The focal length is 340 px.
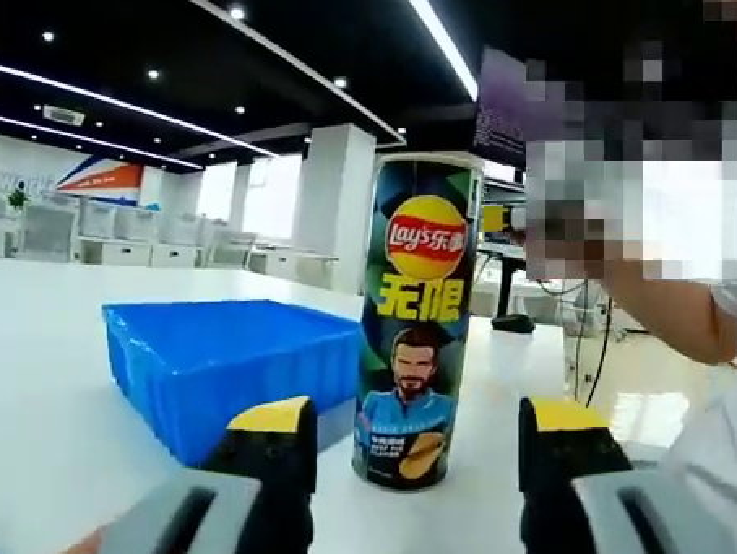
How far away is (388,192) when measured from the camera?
179 mm

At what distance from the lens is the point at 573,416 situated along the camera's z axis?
0.264 feet

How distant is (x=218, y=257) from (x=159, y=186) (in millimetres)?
4692

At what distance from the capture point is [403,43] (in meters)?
2.611

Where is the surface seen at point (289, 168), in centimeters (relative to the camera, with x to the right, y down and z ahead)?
(-134.1, -175.7, 538.2)

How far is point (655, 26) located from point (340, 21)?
266.3 centimetres

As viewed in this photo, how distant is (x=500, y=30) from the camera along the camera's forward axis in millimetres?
2082

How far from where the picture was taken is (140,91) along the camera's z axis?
3498mm

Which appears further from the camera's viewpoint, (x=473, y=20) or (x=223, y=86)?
(x=223, y=86)

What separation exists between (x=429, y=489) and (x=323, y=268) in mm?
4123

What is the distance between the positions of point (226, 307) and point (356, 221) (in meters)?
4.360

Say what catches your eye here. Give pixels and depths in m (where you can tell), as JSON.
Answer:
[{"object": "forearm", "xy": [672, 319]}, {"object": "white table", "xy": [17, 393]}, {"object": "blue box", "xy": [232, 363], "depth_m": 0.197}]

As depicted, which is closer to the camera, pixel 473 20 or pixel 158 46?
pixel 473 20

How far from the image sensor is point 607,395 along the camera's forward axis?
205.4 cm

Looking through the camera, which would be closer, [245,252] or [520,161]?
[520,161]

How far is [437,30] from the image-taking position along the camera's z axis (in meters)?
1.986

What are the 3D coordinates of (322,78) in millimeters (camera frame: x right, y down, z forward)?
(-568, -2118, 3264)

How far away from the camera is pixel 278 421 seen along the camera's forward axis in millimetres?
92
